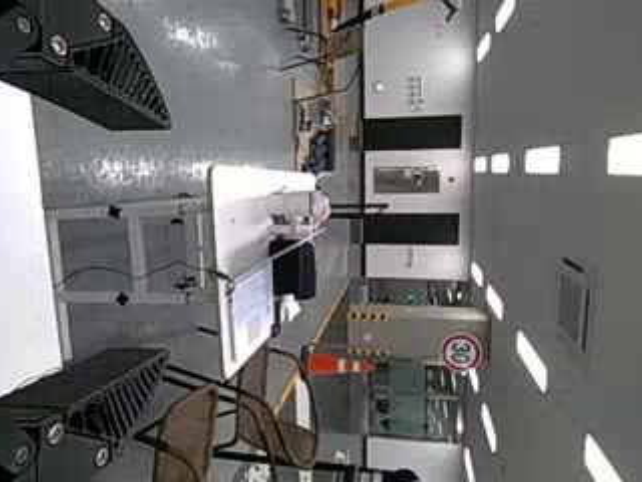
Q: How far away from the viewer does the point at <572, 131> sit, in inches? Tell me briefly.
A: The estimated depth of the point at <572, 131> from the camera is 154.7in.
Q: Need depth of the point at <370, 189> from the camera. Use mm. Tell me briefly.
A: The camera sees the point at <370, 189> at a depth of 9566mm.
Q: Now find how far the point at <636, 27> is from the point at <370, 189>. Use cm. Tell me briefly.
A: Going straight from the point at <370, 189> to the point at <636, 27> covers 679.3cm.
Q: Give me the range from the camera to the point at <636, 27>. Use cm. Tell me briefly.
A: In this image, the depth of the point at <636, 27> is roughly 285.9cm.
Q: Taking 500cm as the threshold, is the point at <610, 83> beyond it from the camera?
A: No
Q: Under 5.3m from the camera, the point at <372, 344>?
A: No
